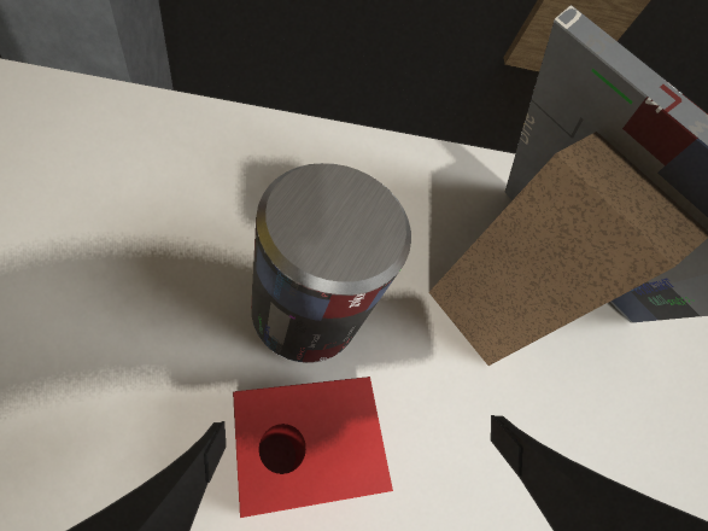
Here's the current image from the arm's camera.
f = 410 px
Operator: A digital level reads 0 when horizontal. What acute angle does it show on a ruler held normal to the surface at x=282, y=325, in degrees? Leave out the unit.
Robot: 0
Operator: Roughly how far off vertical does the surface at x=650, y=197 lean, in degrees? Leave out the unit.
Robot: 90
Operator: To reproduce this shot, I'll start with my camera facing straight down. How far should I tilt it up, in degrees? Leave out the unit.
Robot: 33
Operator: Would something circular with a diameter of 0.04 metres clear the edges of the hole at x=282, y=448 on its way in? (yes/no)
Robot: No.
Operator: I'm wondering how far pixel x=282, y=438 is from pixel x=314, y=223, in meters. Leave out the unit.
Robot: 0.13
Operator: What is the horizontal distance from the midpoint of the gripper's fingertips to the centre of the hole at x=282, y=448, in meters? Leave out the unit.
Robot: 0.03
